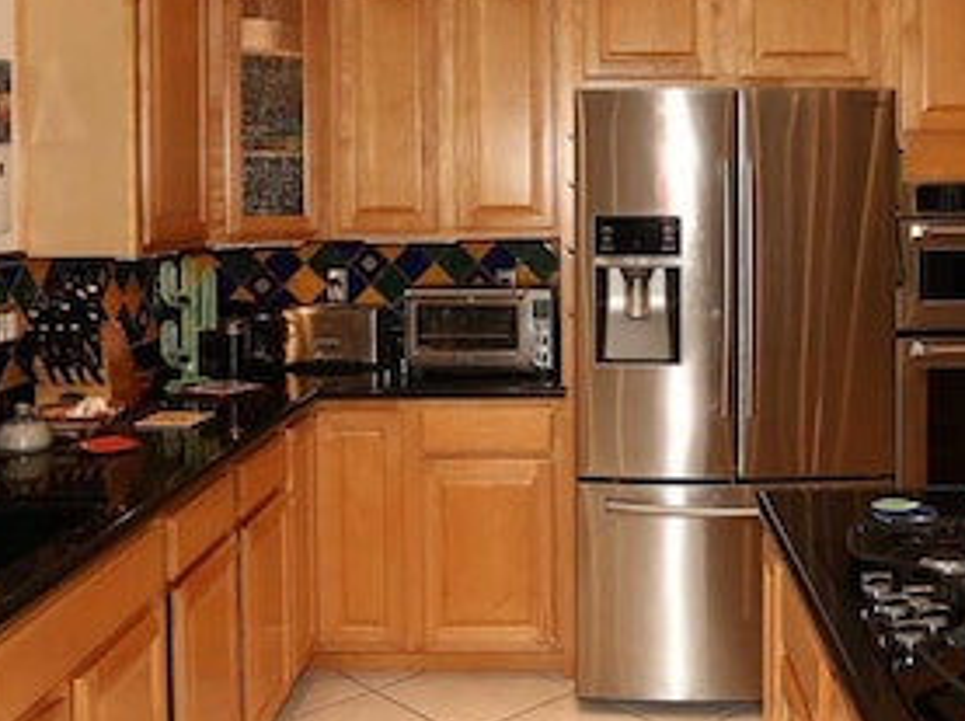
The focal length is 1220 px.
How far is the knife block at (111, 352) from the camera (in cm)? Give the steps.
Opposite edges: (33, 377), (150, 378)
Actual size: about 31.2 cm
Apparent size = sqrt((150 - 33)^2 + (378 - 377)^2) = 117 px
Distance = focal length * actual size / apparent size = 1220 * 31.2 / 117 = 325.3 cm
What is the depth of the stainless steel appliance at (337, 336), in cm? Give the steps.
Opposite edges: (283, 336), (379, 336)
Actual size: about 31.0 cm
Apparent size = 379 - 283 = 96 px
Distance = focal length * actual size / apparent size = 1220 * 31.0 / 96 = 394.0 cm
